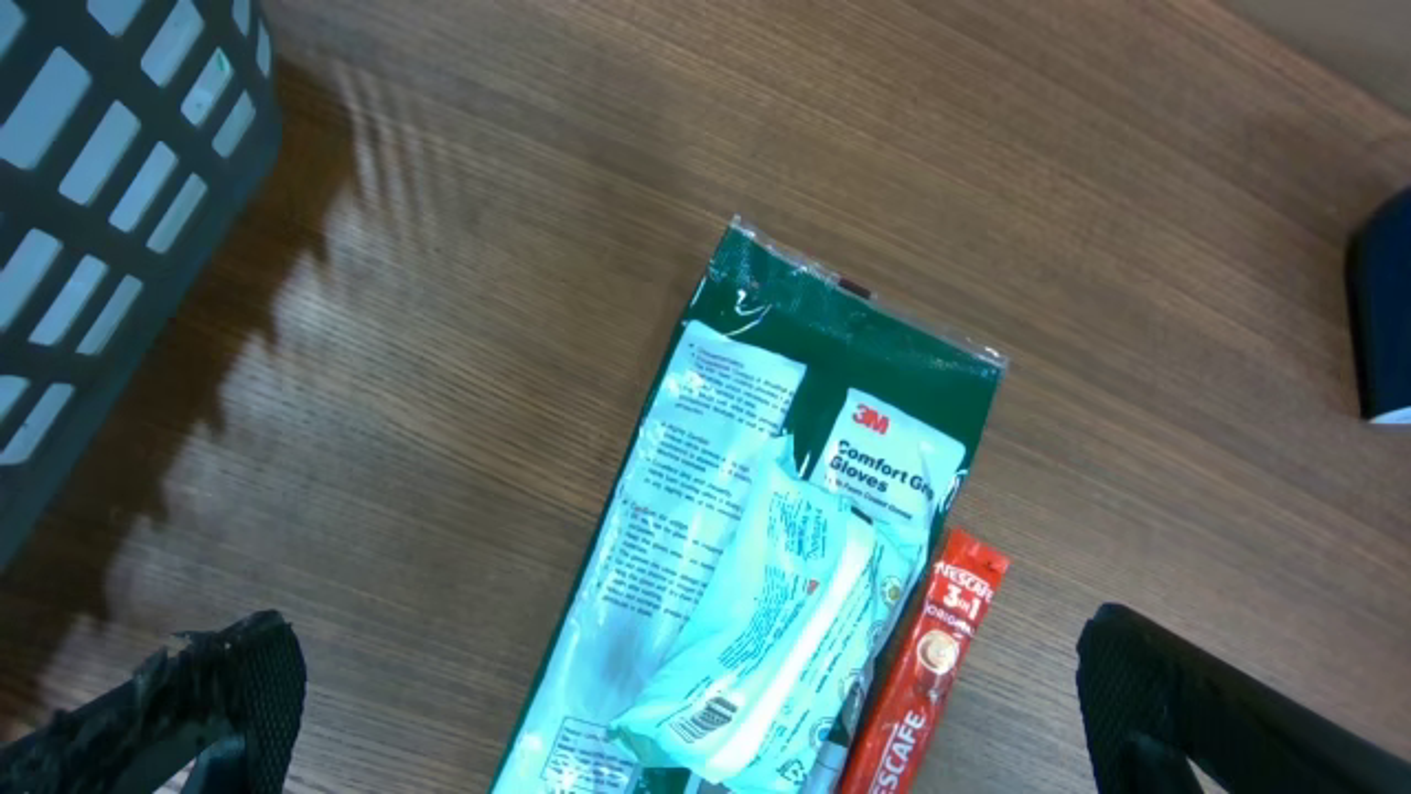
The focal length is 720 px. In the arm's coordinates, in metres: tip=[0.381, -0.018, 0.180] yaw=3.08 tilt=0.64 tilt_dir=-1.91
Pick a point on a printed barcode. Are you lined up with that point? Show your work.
Printed barcode: at (713, 717)
Spot straight below the gripper: (610, 559)
Error right in the image ≈ 0.034 m
Error up in the image ≈ -0.051 m
Image right, in the arm's axes = (cos(yaw), sin(yaw)) = (cos(3.08), sin(3.08)) = (-0.998, 0.062)
Image up, in the arm's axes = (-sin(yaw), cos(yaw)) = (-0.062, -0.998)
Move = error right × image right + error up × image up = 0.034 × (-0.998, 0.062) + (-0.051) × (-0.062, -0.998) = (-0.031, 0.053) m
New position = tip + move = (0.381, -0.018) + (-0.031, 0.053) = (0.350, 0.035) m
Distance to move = √((-0.031)² + 0.053²) = 0.061 m
Lined up (within 0.02 m)? 0.061 ≥ 0.02, so no
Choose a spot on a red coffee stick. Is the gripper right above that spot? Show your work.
Red coffee stick: at (889, 748)
Spot straight below the gripper: (610, 559)
Error right in the image ≈ 0.113 m
Error up in the image ≈ -0.075 m
Image right, in the arm's axes = (cos(yaw), sin(yaw)) = (cos(3.08), sin(3.08)) = (-0.998, 0.062)
Image up, in the arm's axes = (-sin(yaw), cos(yaw)) = (-0.062, -0.998)
Move = error right × image right + error up × image up = 0.113 × (-0.998, 0.062) + (-0.075) × (-0.062, -0.998) = (-0.108, 0.082) m
New position = tip + move = (0.381, -0.018) + (-0.108, 0.082) = (0.273, 0.064) m
Distance to move = √((-0.108)² + 0.082²) = 0.136 m
Lined up (within 0.02 m)? 0.136 ≥ 0.02, so no
